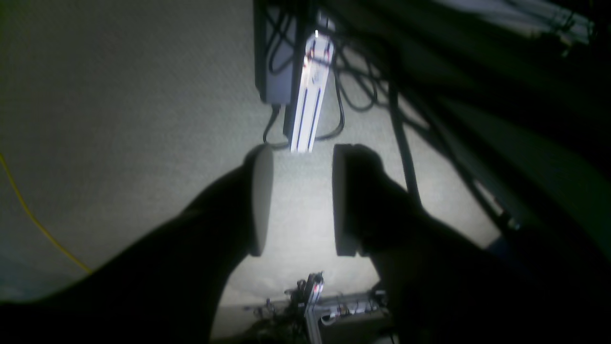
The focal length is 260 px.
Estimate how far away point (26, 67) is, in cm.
49.2
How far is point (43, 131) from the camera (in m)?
0.585
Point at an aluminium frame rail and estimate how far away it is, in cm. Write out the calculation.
Position in the image: (310, 96)
Edges: (303, 152), (322, 35)
Size in pixels = √((322 - 303)² + (152 - 35)²) = 119 px
Real size ≈ 28.2 cm
Distance = focal length × real size / size in pixels = 260 × 28.2 / 119 = 61.6 cm
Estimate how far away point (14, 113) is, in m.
0.551
